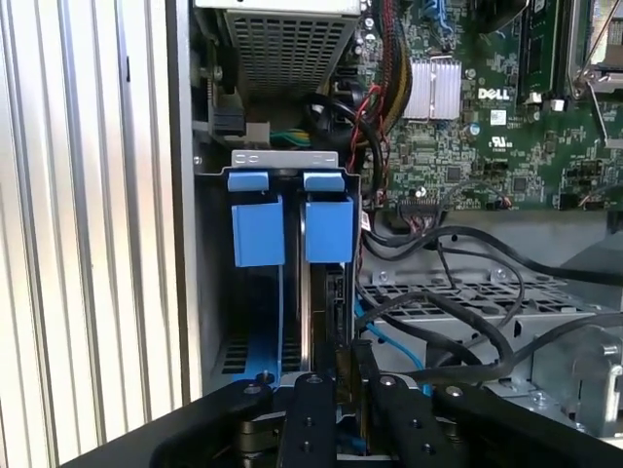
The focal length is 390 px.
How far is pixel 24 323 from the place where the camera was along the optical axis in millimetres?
307

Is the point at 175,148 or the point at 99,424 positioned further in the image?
the point at 99,424

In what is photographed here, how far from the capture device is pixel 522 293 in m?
0.273

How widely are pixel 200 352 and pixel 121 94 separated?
0.237m

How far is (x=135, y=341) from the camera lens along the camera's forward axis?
322 millimetres

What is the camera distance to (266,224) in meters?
0.161

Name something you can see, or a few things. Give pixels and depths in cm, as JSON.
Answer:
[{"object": "disk", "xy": [337, 292], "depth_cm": 17.3}]

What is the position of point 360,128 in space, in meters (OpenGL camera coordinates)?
(0.028, 0.063, -0.220)

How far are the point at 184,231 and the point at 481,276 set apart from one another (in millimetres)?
270

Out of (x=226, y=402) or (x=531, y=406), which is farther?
(x=531, y=406)

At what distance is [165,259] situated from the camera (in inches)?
12.54

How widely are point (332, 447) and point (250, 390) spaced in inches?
1.34

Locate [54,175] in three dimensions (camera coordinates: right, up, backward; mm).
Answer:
(-200, 49, -298)

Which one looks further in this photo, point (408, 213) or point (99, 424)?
point (99, 424)

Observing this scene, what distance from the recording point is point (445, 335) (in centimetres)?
24.1

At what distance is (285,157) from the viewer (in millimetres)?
158

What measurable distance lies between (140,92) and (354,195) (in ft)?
0.739

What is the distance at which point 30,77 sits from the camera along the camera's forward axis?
0.287 metres
